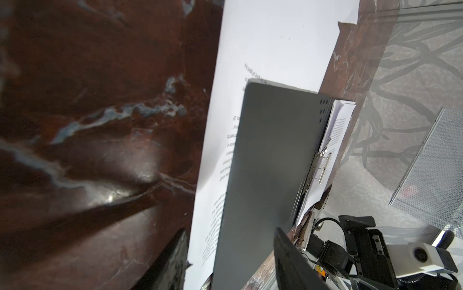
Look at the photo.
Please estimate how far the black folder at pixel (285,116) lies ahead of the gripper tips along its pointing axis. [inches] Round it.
4 inches along the approach axis.

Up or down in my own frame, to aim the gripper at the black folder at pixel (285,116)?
Go up.

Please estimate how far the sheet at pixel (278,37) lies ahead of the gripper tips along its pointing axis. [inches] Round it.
3 inches along the approach axis.

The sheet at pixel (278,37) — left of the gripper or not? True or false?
False

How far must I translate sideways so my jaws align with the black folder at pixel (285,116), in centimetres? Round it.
6 centimetres right.

